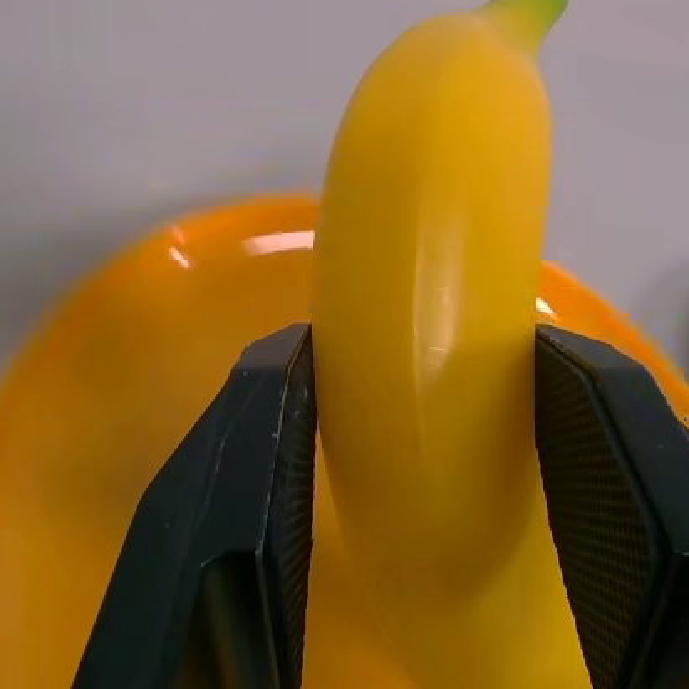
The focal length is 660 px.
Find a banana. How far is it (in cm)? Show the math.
Location: (431, 218)
Edges: (314, 337), (534, 330)
Size in the image = sqrt((534 - 314)**2 + (337 - 330)**2) = 220 px
True size ~ 3.2 cm
Depth = focal length * true size / size in the image = 660 * 3.2 / 220 = 9.6 cm
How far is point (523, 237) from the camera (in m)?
0.098
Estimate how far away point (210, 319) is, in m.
0.185
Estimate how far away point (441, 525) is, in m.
0.088
